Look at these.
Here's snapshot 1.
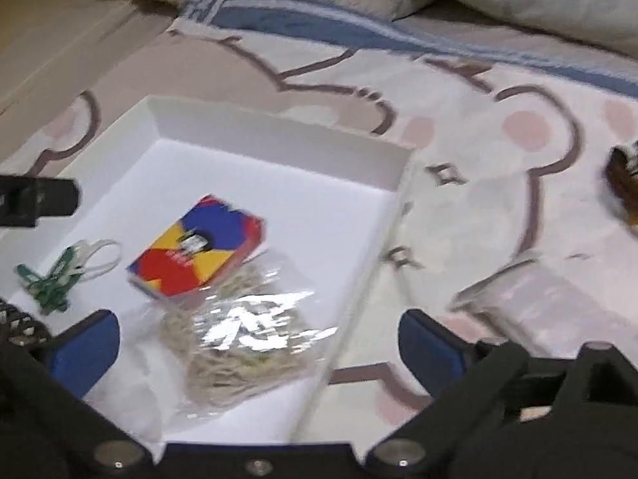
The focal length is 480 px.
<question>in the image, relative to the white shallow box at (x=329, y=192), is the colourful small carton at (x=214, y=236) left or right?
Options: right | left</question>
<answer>left</answer>
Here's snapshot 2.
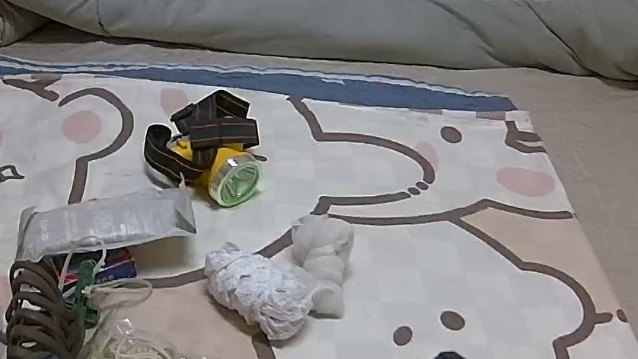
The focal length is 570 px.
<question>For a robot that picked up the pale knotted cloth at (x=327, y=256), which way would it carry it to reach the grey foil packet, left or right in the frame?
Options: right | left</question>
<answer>left</answer>
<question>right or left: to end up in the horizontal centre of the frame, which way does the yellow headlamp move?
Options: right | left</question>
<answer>right</answer>
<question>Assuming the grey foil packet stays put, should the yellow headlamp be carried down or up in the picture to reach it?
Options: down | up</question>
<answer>down</answer>
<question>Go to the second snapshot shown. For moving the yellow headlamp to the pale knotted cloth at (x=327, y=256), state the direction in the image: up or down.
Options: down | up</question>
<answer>down</answer>
